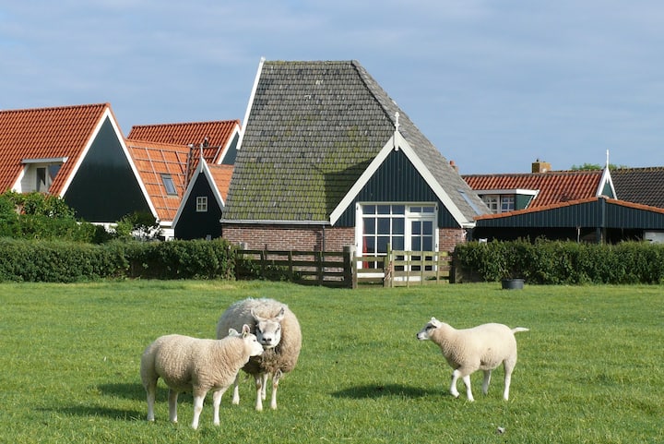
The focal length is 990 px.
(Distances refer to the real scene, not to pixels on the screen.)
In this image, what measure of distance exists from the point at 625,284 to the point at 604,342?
17295mm

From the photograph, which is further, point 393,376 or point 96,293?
point 96,293

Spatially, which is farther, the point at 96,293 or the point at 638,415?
the point at 96,293

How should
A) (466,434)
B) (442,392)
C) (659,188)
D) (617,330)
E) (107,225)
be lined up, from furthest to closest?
(659,188) > (107,225) > (617,330) > (442,392) > (466,434)

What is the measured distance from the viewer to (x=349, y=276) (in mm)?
33688

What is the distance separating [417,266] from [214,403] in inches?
1113

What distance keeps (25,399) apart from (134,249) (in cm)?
2439

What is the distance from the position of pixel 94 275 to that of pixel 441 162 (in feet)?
55.0

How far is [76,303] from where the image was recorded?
85.3 ft

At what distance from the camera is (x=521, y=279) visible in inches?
1329

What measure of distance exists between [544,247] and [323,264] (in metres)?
7.92

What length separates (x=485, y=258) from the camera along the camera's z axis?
35375mm

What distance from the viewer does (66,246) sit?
35.3m

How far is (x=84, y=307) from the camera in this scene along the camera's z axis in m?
24.5

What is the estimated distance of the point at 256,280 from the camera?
3544 centimetres

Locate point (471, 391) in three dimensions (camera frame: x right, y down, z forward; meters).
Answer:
(1.76, 2.13, 12.40)

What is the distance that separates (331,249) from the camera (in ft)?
129

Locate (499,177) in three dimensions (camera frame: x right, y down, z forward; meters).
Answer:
(11.09, -2.93, 65.31)

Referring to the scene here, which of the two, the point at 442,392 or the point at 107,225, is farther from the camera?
the point at 107,225

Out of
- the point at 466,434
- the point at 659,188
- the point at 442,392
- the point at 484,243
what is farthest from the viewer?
the point at 659,188

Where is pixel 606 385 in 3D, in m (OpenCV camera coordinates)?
(3.72, 2.21, 13.38)

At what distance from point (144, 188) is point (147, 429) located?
130 feet

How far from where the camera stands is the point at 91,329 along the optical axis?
1977 cm
